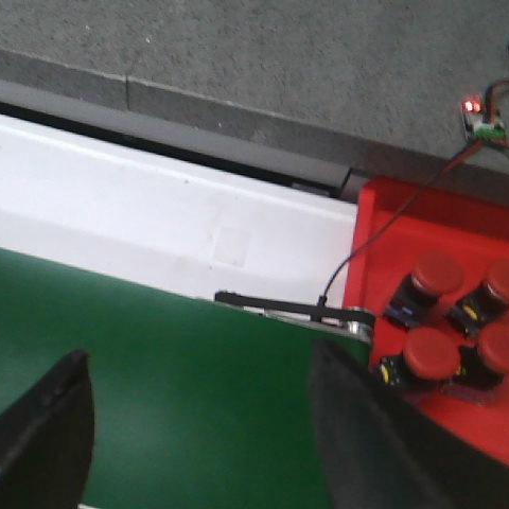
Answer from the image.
How should I move, left or right, to get my gripper in line with the red button @ (429, 352)?
=> right
how far is the red button @ (429, 352) in front of gripper along the direction its pointing
=> 20.7 centimetres
Tell me the distance from the viewpoint to the green conveyor belt.
=> 34.3 centimetres
